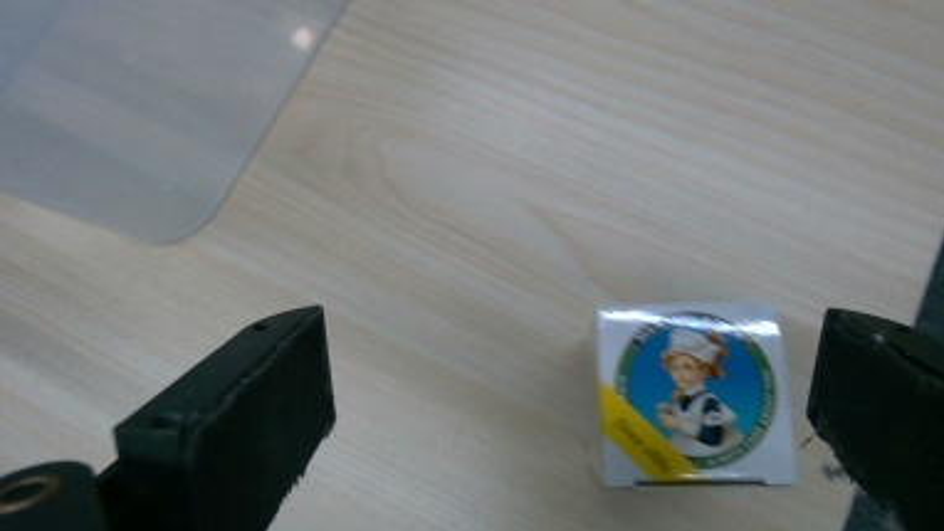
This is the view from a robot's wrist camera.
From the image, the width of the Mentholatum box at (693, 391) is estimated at 4.5 centimeters.
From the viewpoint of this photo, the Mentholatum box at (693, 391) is 13.0 centimeters away.
